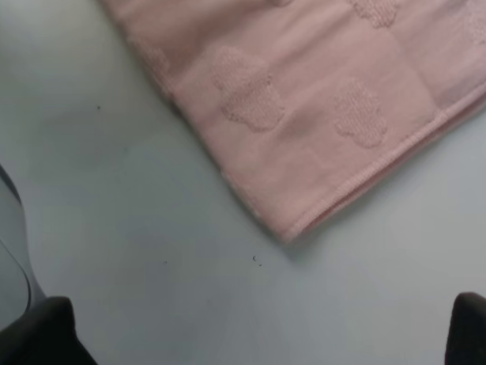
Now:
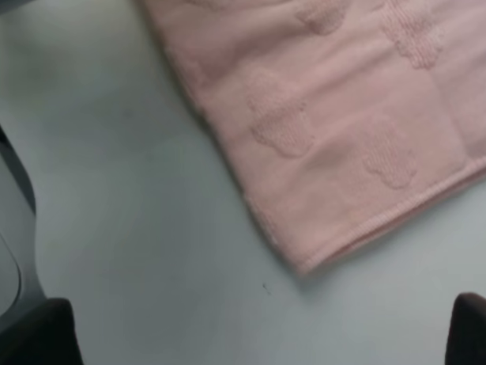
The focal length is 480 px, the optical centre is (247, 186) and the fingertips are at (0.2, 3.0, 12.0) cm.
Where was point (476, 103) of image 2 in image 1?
[439, 54]
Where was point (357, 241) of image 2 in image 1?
[338, 204]
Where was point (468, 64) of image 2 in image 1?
[427, 17]
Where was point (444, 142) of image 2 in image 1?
[412, 97]
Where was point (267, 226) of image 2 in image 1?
[248, 200]
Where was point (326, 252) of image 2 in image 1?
[309, 218]
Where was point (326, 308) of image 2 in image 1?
[317, 271]
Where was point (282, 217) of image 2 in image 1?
[261, 190]
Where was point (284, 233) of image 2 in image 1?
[265, 205]
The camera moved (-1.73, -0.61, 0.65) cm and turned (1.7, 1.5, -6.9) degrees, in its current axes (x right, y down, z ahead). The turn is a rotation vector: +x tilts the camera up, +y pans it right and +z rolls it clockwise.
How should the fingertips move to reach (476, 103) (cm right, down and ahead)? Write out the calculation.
Same point in image 1: (439, 54)
Lens distortion: small
Corrected for the turn = (439, 54) rotated by (-1.7, -1.5, 6.9) degrees = (437, 93)
Disparity in x = 437 − 476 = -39 px
Pixels from centre = 437 − 247 = 190 px
Depth = (focal length × move right − pixels from centre × move ahead) ÷ disparity = (480 × (-1.73) − 190 × 0.65) ÷ (-39) = (-830.4 − 123.5) ÷ (-39) = -953.9 ÷ (-39) = 24.5 cm
Right of the camera ≈ 11.5 cm
Down from the camera ≈ -4.2 cm
Offset = (right, down, depth) − fingertips = (11.5, -4.2, 24.5) − (0.2, 3.0, 12.0) = (11.3, -7.2, 12.5) cm
Between the fingers? no
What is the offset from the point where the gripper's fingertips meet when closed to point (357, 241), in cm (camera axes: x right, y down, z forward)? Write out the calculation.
Same point in image 1: (338, 204)
Lens distortion: small
Corrected for the turn = (338, 204) rotated by (-1.7, -1.5, 6.9) degrees = (322, 228)
Disparity in x = 322 − 357 = -35 px
Pixels from centre = 322 − 247 = 75 px
Depth = (focal length × move right − pixels from centre × move ahead) ÷ disparity = (480 × (-1.73) − 75 × 0.65) ÷ (-35) = (-830.4 − 48.75) ÷ (-35) = -879.15 ÷ (-35) = 25.1 cm
Right of the camera = (x − centre x) × depth ÷ focal length = (357 − 247) × 25.1 ÷ 480 = 5.8 cm
Down from the camera = (y − centre y) × depth ÷ focal length = (241 − 186) × 25.1 ÷ 480 = 2.9 cm
Offset = (right, down, depth) − fingertips = (5.8, 2.9, 25.1) − (0.2, 3.0, 12.0) = (5.6, -0.1, 13.1) cm
Between the fingers? no
